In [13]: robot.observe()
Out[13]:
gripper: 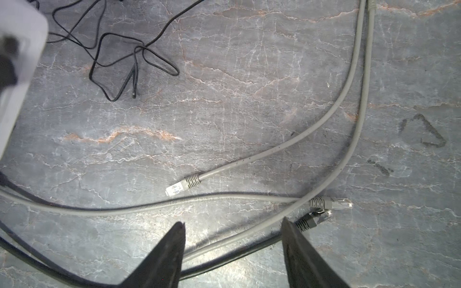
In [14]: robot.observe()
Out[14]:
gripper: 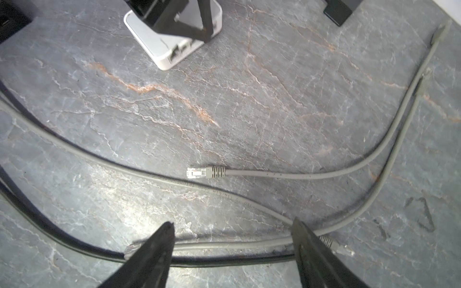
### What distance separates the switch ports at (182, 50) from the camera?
0.196 meters.

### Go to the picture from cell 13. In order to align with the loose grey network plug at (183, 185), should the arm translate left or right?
Left.

